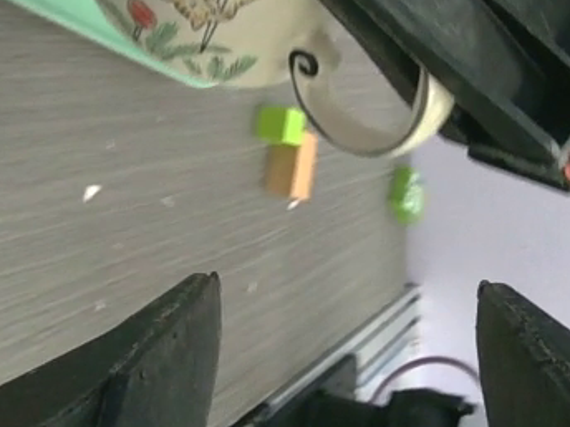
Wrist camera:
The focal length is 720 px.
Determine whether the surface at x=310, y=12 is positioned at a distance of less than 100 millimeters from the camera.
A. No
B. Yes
A
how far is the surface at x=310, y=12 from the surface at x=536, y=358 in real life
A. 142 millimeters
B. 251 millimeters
A
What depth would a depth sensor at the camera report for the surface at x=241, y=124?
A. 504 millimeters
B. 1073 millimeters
A
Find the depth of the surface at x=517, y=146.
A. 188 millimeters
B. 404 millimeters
A
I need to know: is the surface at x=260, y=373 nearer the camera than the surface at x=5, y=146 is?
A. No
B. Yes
A
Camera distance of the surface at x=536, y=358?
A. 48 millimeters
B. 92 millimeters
B
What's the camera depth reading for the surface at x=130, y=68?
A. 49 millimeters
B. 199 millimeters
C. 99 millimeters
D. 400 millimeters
D
